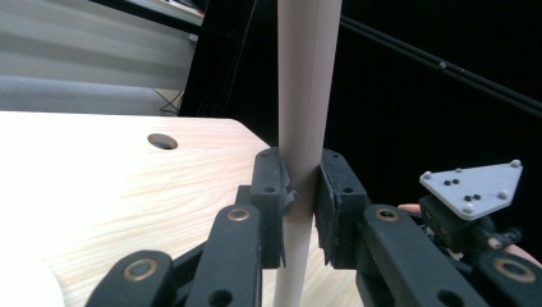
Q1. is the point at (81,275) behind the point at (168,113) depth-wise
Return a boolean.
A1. False

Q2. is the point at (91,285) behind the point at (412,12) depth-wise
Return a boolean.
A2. False

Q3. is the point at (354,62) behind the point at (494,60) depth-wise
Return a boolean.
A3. True

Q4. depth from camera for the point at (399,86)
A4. Around 1069mm

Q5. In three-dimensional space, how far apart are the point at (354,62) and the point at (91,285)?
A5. Around 1157mm

